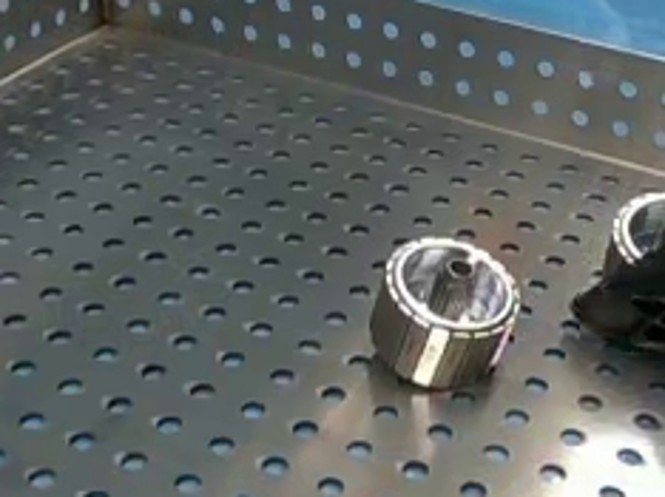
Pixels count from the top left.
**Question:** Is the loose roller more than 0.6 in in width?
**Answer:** Yes.

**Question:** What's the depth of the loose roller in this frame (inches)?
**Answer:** 12 in.

